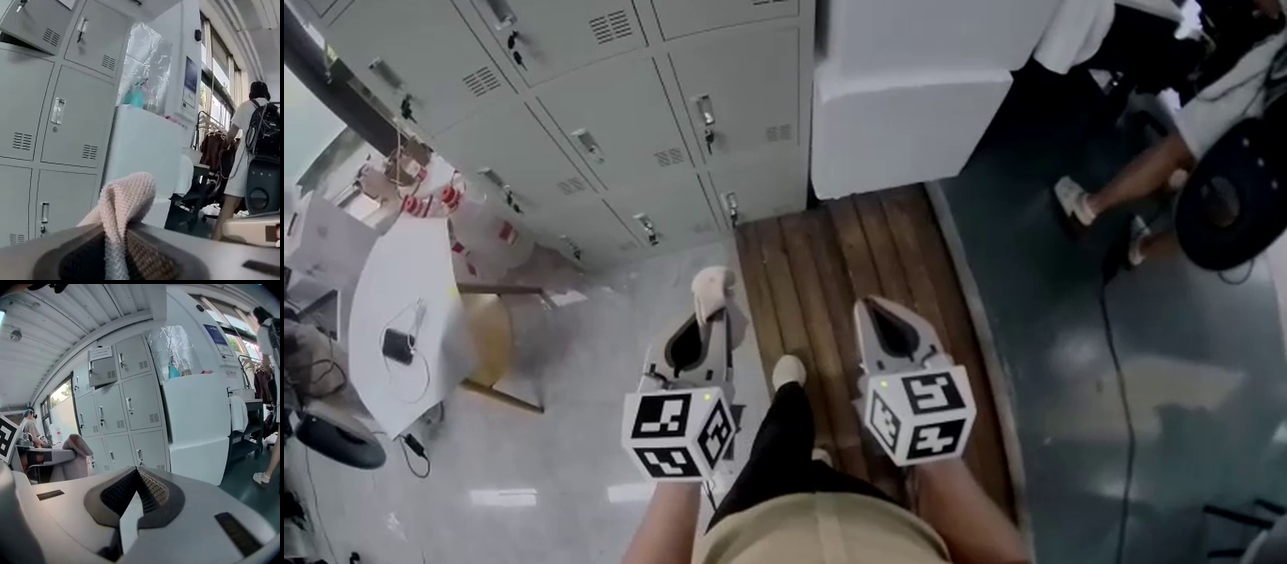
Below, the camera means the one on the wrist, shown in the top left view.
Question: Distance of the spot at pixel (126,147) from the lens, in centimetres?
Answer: The z-distance from the camera to the spot at pixel (126,147) is 66.7 cm.

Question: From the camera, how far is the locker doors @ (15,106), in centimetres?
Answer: The camera sees the locker doors @ (15,106) at a depth of 38.7 cm.

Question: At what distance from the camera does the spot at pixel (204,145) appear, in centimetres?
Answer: From the viewpoint of this photo, the spot at pixel (204,145) is 256.4 cm away.

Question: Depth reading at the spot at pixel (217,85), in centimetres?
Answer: Looking through the camera, the spot at pixel (217,85) is about 353.4 cm away.

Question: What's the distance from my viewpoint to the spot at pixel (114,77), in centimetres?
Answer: Looking through the camera, the spot at pixel (114,77) is about 66.1 cm away.

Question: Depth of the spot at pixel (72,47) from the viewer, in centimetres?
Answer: The camera is separated from the spot at pixel (72,47) by 51.2 cm.

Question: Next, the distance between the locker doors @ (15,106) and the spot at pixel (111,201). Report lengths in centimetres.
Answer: The locker doors @ (15,106) and the spot at pixel (111,201) are 53.9 cm apart.

